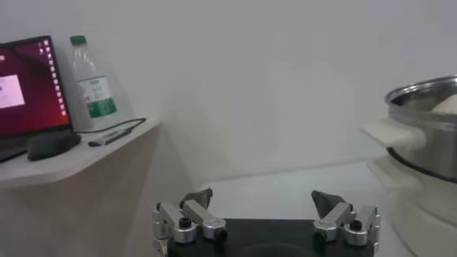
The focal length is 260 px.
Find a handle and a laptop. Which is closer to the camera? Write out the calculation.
Handle: at (395, 134), depth: about 31.0 cm
Laptop: at (34, 110), depth: about 71.3 cm
Depths: 31.0 < 71.3
Answer: handle
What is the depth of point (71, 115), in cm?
74.7
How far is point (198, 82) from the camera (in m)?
0.68
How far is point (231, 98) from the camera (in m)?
0.69
